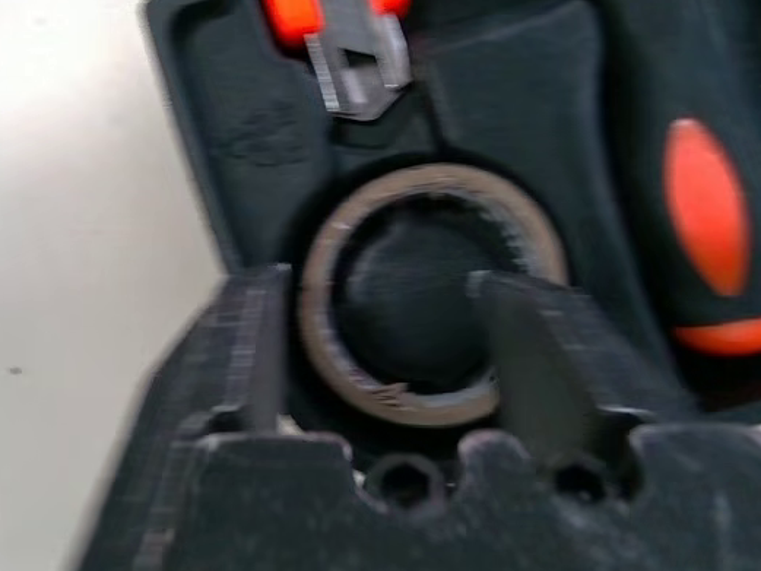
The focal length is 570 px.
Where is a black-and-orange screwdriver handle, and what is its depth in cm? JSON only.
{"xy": [697, 180], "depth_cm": 10.5}
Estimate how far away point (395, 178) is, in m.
0.110
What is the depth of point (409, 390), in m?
0.111
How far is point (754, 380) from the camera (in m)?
0.110
